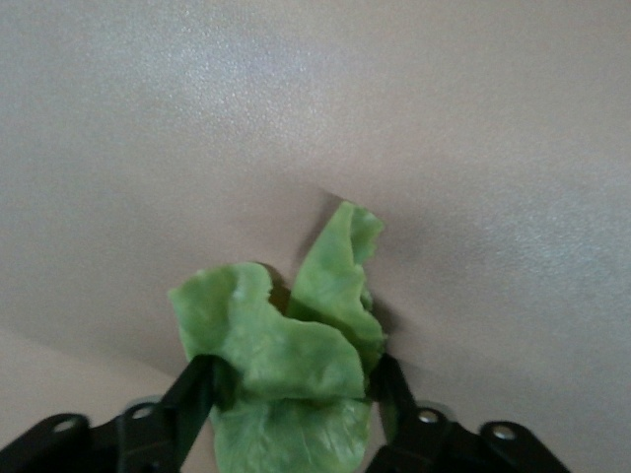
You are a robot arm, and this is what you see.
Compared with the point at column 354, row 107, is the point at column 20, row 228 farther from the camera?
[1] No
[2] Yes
[2] Yes
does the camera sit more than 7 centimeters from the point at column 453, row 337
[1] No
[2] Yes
[2] Yes
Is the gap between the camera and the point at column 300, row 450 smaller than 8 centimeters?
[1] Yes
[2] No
[2] No
